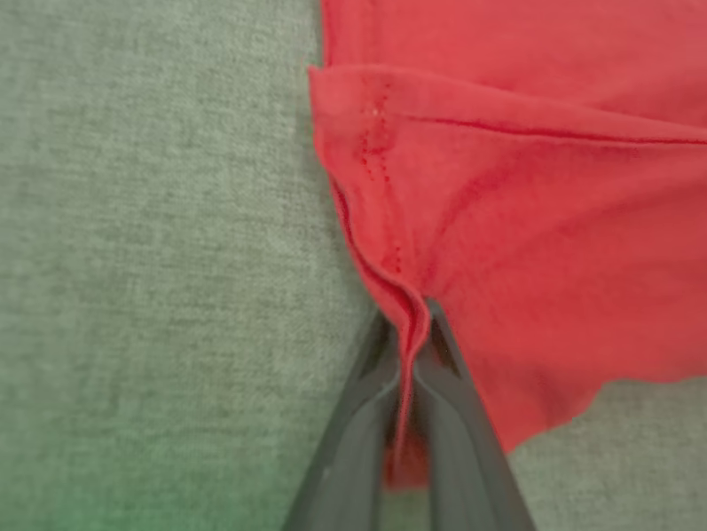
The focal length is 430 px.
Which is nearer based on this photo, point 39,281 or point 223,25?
point 39,281

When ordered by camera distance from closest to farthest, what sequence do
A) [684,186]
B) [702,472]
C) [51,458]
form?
[51,458] < [702,472] < [684,186]

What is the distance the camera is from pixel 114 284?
8.9cm

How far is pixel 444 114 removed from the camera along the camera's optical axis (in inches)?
4.57

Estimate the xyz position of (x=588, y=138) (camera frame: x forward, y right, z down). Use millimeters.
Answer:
(124, 70, -38)

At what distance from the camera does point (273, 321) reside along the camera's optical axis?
0.303 feet

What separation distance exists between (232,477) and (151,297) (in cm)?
4.0

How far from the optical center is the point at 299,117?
10.6cm

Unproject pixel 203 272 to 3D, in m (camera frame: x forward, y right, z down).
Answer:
(0.092, -0.031, 0.002)

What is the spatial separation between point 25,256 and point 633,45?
0.185m

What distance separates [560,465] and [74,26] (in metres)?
0.152

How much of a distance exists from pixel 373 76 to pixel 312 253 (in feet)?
0.168

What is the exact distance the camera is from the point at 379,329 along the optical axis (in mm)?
93

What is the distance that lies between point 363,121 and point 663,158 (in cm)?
9.7

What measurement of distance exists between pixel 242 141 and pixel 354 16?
5.0cm

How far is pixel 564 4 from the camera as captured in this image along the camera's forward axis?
0.468 ft

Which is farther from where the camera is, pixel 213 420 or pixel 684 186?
pixel 684 186

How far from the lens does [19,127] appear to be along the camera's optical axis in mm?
94

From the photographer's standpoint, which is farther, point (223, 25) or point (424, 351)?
point (223, 25)

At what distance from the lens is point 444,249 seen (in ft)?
0.353

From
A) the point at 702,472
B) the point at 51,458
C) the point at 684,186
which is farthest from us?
the point at 684,186

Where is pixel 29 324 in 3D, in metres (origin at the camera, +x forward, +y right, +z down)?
(0.085, -0.061, 0.011)

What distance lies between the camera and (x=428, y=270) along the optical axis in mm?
104
